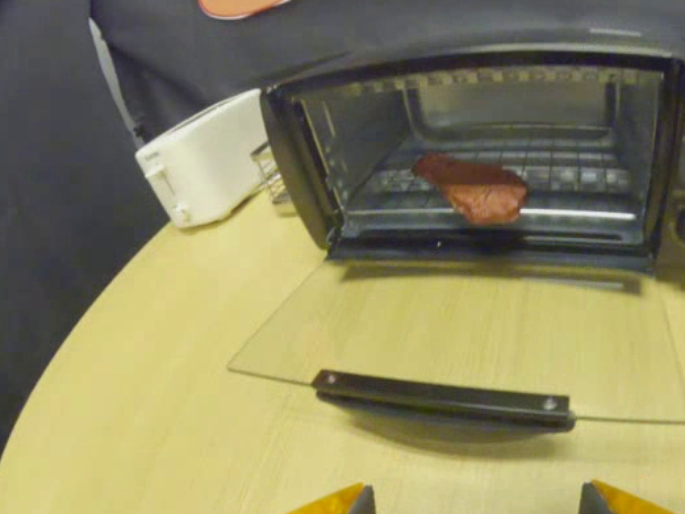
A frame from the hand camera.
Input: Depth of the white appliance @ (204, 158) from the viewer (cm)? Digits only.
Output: 55.9
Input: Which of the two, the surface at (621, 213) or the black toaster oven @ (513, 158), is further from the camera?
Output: black toaster oven @ (513, 158)
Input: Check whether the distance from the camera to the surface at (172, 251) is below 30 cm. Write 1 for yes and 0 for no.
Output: 0
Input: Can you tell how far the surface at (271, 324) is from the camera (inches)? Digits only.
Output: 15.1
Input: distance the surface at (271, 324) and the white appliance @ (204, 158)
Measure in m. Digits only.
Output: 0.318
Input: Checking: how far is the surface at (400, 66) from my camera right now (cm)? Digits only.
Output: 26.4
